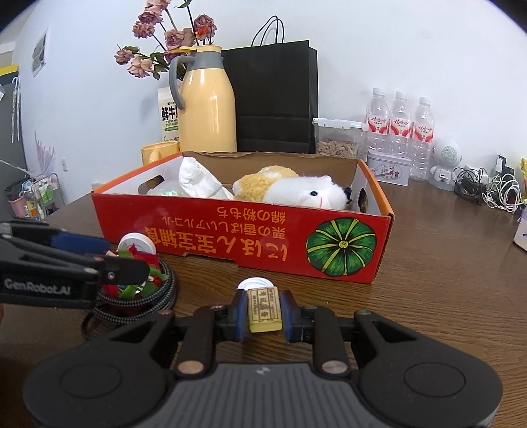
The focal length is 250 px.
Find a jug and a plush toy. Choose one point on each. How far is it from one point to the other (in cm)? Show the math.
Jug: pixel (204, 100), depth ≈ 45.6 cm
Plush toy: pixel (315, 192), depth ≈ 21.4 cm
Difference in the image plane ≈ 31.0 cm
Depth difference = 45.6 - 21.4 = 24.2 cm
Straight-line distance = sqrt(difference in the image plane^2 + depth difference^2) = sqrt(31.0^2 + 24.2^2) = 39.3 cm
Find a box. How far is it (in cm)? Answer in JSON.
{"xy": [341, 246], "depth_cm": 19.7}
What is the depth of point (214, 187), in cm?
32.0
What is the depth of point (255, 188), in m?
0.24
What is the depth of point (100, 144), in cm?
98.0
